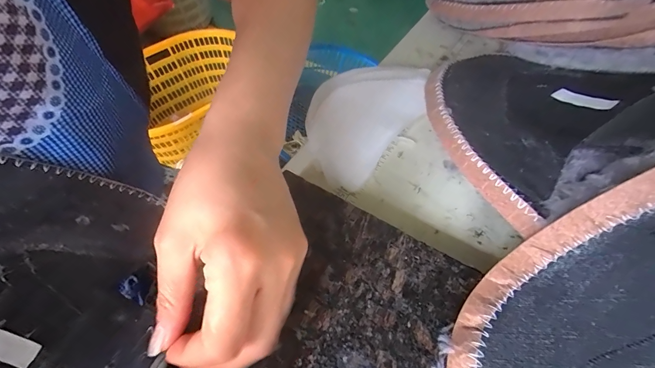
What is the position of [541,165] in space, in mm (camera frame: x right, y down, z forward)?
(143, -12, 213)

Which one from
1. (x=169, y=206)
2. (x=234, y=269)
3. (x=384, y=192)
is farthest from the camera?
(x=384, y=192)

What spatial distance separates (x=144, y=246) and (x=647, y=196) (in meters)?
0.291

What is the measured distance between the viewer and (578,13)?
27.1 cm

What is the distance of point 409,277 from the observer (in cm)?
21.2

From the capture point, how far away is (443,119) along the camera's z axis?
261mm

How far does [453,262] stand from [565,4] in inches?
9.76

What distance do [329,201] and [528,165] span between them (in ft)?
0.465

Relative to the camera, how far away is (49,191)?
18.5 cm

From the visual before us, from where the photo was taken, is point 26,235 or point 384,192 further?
point 384,192

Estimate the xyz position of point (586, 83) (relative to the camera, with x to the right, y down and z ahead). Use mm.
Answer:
(208, -81, 256)

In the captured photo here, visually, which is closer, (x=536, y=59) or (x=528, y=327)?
(x=528, y=327)

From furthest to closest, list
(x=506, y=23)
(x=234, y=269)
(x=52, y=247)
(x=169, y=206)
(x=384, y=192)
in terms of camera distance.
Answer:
(x=506, y=23)
(x=384, y=192)
(x=52, y=247)
(x=169, y=206)
(x=234, y=269)

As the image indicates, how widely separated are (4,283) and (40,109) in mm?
100

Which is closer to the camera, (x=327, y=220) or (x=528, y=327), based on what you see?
(x=528, y=327)

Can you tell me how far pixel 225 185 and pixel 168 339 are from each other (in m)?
0.089

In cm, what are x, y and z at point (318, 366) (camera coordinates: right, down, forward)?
(-0.6, 10.8, 18.6)

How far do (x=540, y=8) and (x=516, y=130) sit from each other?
0.467 ft

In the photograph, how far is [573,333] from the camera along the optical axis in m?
0.164

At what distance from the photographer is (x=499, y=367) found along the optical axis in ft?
0.544

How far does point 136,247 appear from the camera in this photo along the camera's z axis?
0.714 ft

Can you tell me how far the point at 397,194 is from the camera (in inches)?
10.90

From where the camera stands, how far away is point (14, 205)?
0.173m
